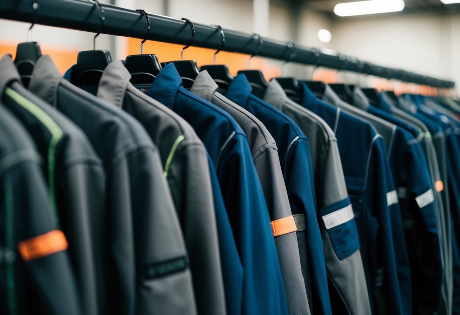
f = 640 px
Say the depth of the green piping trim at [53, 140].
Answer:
About 3.2 feet.
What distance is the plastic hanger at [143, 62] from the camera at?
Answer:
About 4.5 feet.
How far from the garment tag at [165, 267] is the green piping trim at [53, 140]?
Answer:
About 0.9 feet.
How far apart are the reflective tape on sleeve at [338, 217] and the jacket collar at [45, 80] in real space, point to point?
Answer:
About 2.3 feet.
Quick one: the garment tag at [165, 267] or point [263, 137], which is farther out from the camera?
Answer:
Point [263, 137].
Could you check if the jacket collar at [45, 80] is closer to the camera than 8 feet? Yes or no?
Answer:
Yes.
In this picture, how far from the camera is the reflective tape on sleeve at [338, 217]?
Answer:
About 4.7 feet.
